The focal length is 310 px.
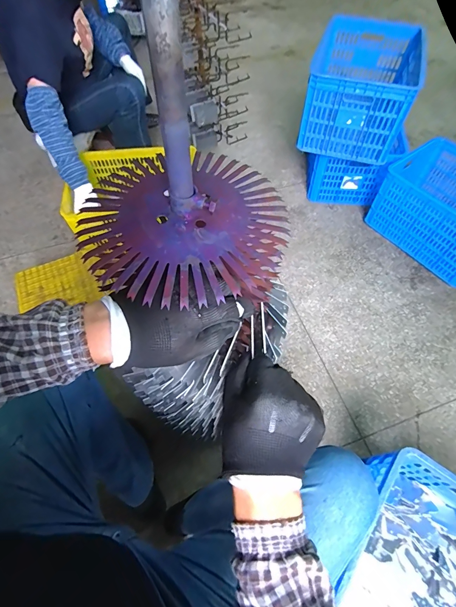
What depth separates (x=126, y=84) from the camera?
101.2 centimetres

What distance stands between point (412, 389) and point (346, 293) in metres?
0.372

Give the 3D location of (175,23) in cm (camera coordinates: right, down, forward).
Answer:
(-3.5, -18.6, 20.8)

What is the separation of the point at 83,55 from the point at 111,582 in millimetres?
1296

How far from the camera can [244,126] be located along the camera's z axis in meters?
1.336

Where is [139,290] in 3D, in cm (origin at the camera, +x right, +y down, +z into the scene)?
(-8.9, -1.3, 31.5)

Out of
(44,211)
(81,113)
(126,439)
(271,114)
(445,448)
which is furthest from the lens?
(271,114)

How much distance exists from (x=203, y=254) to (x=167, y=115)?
131 millimetres

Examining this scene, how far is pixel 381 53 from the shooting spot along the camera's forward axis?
105.4cm

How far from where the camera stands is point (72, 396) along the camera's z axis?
0.571 meters

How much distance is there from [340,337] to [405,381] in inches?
9.01

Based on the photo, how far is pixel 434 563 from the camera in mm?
659

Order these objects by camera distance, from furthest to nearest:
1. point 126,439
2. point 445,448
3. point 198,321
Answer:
point 445,448
point 126,439
point 198,321

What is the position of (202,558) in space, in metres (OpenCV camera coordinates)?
(-0.041, 0.406, 0.497)

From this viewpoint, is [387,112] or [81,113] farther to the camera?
[81,113]

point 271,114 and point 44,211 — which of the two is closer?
point 44,211

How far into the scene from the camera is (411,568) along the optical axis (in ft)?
2.193

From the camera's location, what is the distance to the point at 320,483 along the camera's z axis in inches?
19.13

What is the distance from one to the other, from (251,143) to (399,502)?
53.40 inches

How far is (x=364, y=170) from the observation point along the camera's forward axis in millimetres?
1124

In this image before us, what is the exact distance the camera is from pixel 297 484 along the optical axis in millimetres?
309

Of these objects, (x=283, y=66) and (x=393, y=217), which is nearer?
(x=393, y=217)

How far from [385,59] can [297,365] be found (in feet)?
3.533
